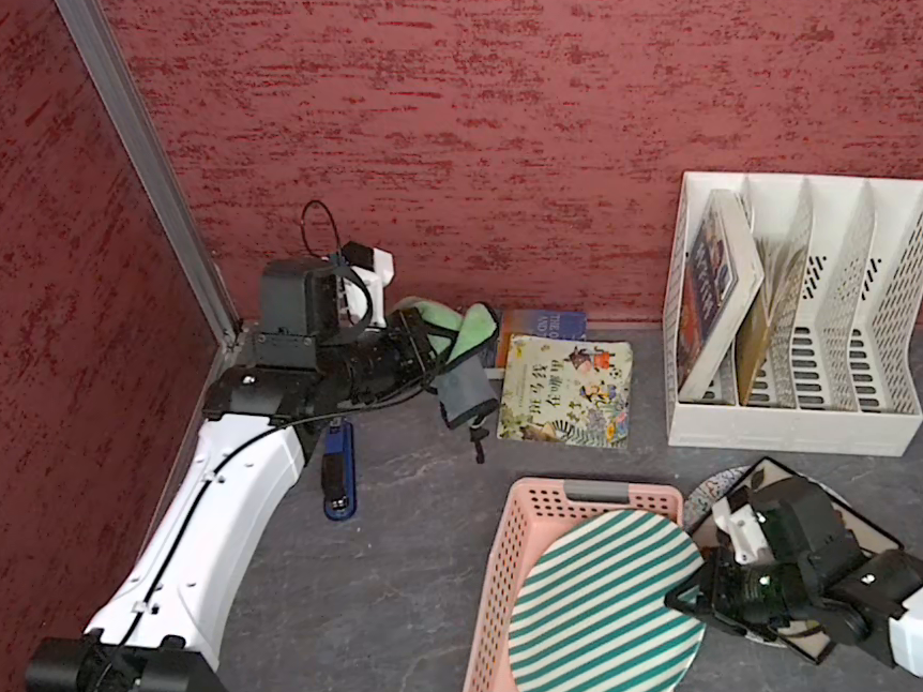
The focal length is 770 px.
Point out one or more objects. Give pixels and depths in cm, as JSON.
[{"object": "floral cover book", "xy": [556, 390], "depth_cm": 113.0}, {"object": "white spined book", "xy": [726, 277], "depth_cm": 95.1}, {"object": "yellow cover comic book", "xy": [770, 318], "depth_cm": 92.1}, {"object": "white file organiser", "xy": [798, 313], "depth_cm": 104.7}]
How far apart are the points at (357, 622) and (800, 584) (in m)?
0.533
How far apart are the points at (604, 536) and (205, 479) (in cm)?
51.4
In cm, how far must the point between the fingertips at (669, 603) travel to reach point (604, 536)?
13.1
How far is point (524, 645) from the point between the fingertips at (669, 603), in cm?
18.5
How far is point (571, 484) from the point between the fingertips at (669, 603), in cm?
18.8
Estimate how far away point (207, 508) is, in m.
0.500
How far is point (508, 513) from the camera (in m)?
0.931
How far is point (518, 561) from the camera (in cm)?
95.7
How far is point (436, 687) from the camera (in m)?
0.875
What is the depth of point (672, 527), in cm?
87.3
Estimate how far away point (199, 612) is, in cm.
45.3
